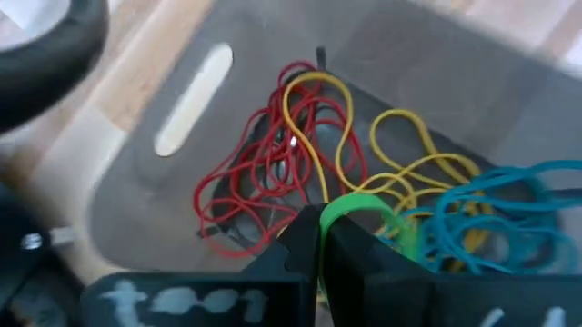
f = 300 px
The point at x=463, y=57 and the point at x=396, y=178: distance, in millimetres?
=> 81 mm
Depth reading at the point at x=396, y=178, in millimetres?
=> 168 mm
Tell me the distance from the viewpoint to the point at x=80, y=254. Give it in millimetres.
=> 205 mm
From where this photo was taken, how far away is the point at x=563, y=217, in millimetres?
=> 153 mm
